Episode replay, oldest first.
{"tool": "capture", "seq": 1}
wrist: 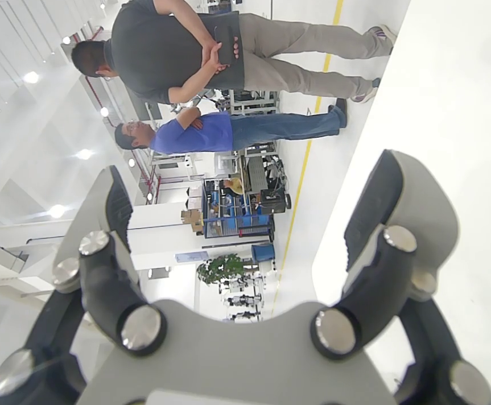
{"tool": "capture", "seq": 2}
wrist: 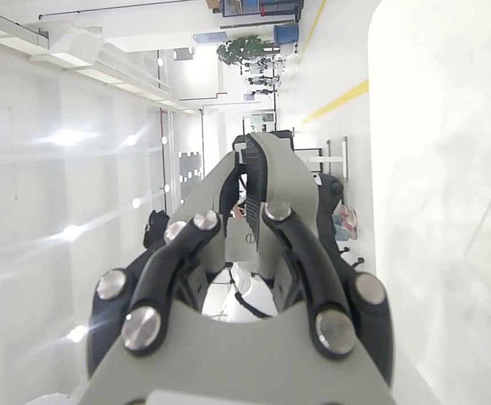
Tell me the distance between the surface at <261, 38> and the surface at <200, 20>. Looks like 140.8 cm.
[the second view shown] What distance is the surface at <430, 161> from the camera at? It's about 32.9 cm away.
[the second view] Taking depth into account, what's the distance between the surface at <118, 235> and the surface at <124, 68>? Somewhere around 385.5 cm.
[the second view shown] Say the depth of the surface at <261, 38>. The depth is 506.2 cm.
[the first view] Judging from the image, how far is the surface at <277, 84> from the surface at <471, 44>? Around 117.4 cm.
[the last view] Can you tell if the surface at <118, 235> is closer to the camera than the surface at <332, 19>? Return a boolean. false
